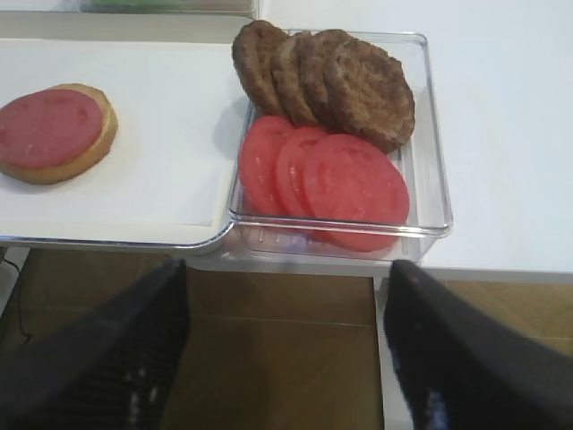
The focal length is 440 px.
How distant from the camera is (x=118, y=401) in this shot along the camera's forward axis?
0.076m

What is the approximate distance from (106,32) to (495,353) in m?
0.462

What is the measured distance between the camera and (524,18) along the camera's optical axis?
17.88 inches

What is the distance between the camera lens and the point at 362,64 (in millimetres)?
331

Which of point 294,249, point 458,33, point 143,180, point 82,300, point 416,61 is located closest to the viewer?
point 294,249

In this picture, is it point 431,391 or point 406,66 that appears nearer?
point 431,391

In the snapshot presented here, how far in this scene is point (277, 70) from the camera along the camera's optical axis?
0.316 meters

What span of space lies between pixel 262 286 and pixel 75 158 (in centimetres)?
93.8

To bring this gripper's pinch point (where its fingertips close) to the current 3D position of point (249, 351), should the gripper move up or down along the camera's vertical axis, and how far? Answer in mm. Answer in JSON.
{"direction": "down", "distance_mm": 356}

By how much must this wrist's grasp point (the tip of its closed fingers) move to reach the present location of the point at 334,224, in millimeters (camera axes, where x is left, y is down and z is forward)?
(-28, -11, 140)

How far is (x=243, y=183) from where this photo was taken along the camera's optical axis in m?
0.279

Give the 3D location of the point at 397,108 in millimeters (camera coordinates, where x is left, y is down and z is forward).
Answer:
(-85, -73, 343)

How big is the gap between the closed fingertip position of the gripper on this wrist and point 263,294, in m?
1.106

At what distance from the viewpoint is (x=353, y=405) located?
103.7 centimetres

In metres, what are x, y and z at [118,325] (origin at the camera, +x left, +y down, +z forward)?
(0.031, 0.023, 0.081)

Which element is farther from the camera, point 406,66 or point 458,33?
point 458,33

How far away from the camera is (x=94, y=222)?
0.314m

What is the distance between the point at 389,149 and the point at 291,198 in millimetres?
100

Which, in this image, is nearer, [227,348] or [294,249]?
[294,249]

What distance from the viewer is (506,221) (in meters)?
0.314

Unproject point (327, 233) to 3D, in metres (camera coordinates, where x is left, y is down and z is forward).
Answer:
(-0.024, 0.020, 0.272)

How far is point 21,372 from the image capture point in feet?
0.205

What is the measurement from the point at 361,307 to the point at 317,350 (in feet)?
0.542

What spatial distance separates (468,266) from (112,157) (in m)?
0.277

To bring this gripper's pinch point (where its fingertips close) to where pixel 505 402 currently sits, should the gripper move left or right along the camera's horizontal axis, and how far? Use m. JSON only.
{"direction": "right", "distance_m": 0.030}

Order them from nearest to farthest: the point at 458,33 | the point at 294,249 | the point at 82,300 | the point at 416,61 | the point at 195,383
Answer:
the point at 294,249 < the point at 416,61 < the point at 458,33 < the point at 195,383 < the point at 82,300

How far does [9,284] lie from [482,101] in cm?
124.5
